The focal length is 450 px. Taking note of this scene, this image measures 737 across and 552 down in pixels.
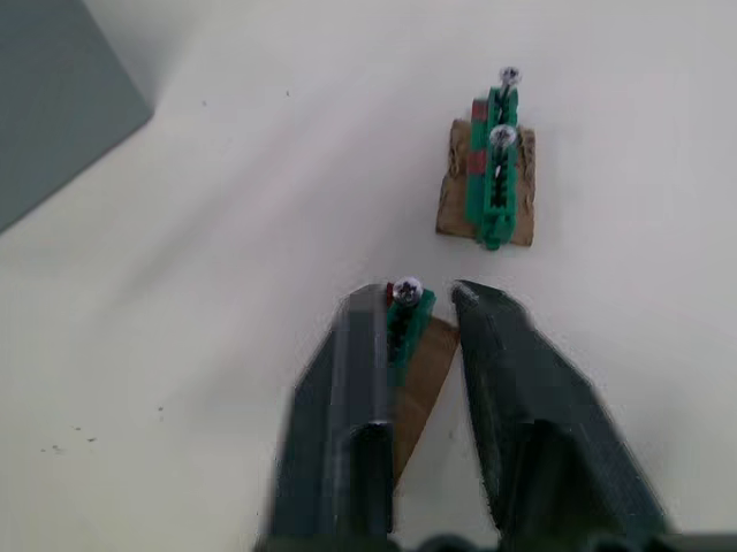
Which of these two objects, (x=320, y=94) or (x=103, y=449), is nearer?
(x=103, y=449)

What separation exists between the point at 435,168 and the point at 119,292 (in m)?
0.095

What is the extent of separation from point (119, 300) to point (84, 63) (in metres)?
0.066

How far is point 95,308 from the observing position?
4.68 inches

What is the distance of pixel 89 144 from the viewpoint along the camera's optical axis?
135mm

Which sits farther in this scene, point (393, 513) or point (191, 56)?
point (191, 56)

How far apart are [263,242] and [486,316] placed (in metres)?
0.068

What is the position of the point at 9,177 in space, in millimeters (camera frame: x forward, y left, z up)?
(124, 100, 26)

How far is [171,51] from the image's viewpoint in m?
0.154

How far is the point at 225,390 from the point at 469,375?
5.9 cm

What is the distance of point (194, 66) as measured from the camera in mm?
152

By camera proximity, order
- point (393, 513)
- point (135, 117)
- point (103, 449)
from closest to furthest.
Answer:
point (393, 513) → point (103, 449) → point (135, 117)

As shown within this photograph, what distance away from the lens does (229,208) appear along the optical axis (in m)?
0.130

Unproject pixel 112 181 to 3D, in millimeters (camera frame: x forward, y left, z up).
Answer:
(135, 78, 28)

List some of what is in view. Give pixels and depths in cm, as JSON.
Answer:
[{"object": "green screw holder", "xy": [402, 329], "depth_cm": 10.0}]

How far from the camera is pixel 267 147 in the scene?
0.138 metres

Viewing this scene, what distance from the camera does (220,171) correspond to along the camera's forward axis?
135mm

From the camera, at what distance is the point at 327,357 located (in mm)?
76
